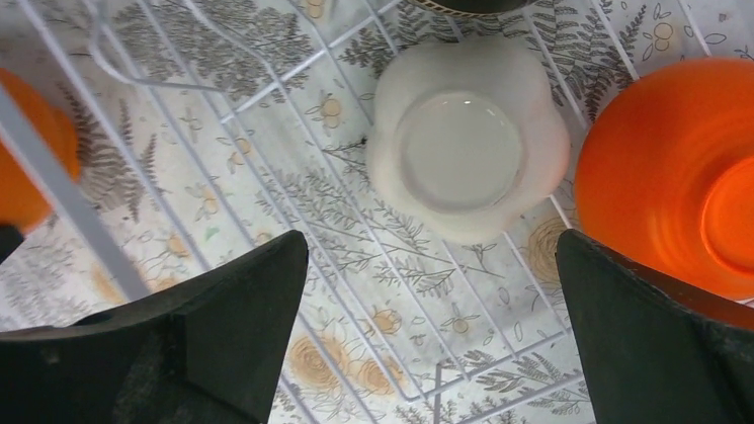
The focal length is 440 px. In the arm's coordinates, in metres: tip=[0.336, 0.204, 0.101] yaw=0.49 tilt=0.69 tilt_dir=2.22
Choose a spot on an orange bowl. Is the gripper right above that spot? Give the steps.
Orange bowl: at (717, 170)
Where the gripper would land: (443, 213)
Offset right in the image: about 0.099 m
Offset up in the image: about 0.021 m
Image right, in the arm's axes = (cos(yaw), sin(yaw)) = (cos(0.49), sin(0.49)) = (0.882, 0.471)
Image up, in the arm's axes = (-sin(yaw), cos(yaw)) = (-0.471, 0.882)
Move = offset right * image right + offset up * image up = 0.099 * (0.882, 0.471) + 0.021 * (-0.471, 0.882) = (0.077, 0.065) m
New position = tip + move = (0.336, 0.204) + (0.077, 0.065) = (0.413, 0.269) m
Length of the move = sqrt(0.077^2 + 0.065^2) = 0.101 m
Lined up (within 0.02 m)? 0.101 >= 0.02, so no
